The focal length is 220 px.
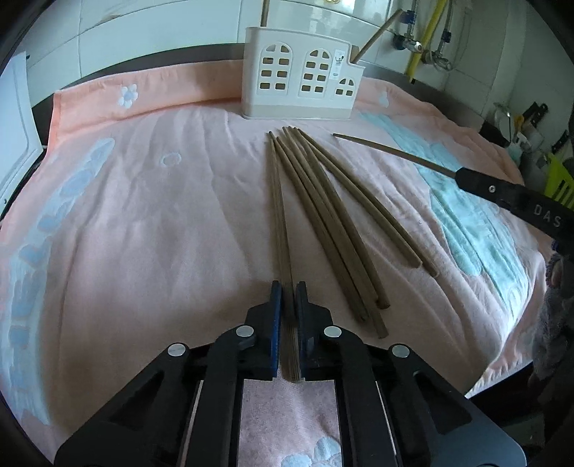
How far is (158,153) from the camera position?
8.15 inches

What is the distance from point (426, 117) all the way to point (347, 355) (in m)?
0.640

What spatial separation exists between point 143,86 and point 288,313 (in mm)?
425

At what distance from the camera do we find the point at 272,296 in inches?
4.21

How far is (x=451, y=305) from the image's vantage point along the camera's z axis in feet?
0.430

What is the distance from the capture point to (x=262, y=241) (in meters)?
0.149

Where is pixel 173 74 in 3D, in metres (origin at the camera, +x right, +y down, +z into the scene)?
(-0.202, -0.273, 0.272)

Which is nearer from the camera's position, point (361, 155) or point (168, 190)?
point (168, 190)

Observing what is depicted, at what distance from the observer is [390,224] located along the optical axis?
0.564 feet

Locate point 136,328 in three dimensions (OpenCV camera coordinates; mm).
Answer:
(-88, 55, 95)

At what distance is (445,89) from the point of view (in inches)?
18.99

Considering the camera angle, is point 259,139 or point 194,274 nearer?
point 194,274

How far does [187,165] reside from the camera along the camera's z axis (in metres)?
0.196

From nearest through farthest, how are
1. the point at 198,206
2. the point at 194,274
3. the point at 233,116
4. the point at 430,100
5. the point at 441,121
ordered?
the point at 194,274, the point at 198,206, the point at 233,116, the point at 441,121, the point at 430,100

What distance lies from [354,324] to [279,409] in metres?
0.064

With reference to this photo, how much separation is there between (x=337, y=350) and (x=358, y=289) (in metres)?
0.066

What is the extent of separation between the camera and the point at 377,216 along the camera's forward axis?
17.9 cm

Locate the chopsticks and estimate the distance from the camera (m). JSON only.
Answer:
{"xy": [323, 216], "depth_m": 0.170}
